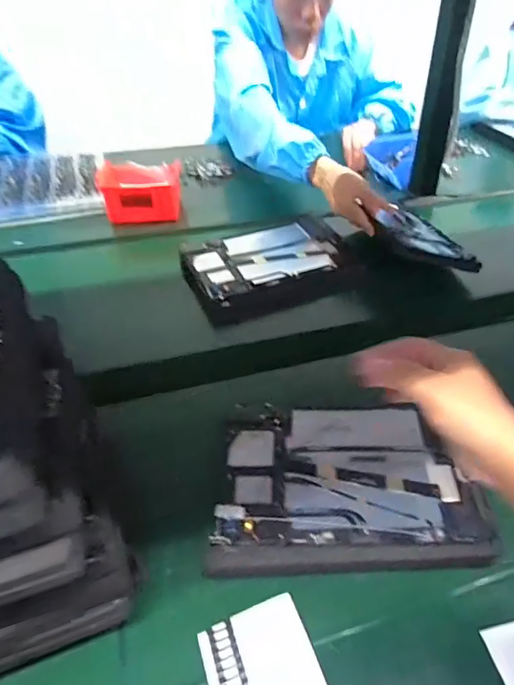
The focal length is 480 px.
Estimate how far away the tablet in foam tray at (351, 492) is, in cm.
44.2
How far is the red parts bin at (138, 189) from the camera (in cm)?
81.8
